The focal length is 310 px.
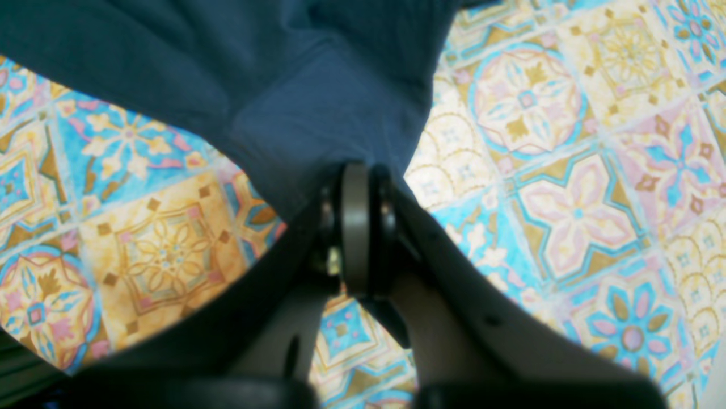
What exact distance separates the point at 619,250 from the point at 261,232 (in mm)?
246

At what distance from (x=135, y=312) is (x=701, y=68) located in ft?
1.454

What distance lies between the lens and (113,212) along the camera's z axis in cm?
20.2

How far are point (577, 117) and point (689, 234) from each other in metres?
0.115

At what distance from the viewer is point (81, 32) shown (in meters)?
0.191

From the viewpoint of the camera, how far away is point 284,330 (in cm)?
6.4

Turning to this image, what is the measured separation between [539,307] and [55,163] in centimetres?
33.6

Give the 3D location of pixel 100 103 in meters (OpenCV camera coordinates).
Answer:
(-0.179, -0.069, 0.209)

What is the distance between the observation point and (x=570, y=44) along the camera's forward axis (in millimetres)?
232

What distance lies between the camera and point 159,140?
0.209 m

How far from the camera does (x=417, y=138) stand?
0.212m

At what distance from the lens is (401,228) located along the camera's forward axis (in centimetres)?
8.8

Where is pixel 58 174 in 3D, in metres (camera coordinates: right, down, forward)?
(-0.202, -0.020, 0.203)

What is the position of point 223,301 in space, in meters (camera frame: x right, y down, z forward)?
(-0.028, 0.019, 0.061)

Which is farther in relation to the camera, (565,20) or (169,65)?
(565,20)

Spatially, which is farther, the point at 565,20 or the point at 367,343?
the point at 565,20

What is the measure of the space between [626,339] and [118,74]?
37.7cm

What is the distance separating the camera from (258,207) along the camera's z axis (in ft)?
0.678

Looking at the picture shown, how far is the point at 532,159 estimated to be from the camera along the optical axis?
219mm

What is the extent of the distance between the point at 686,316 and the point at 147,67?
0.400m
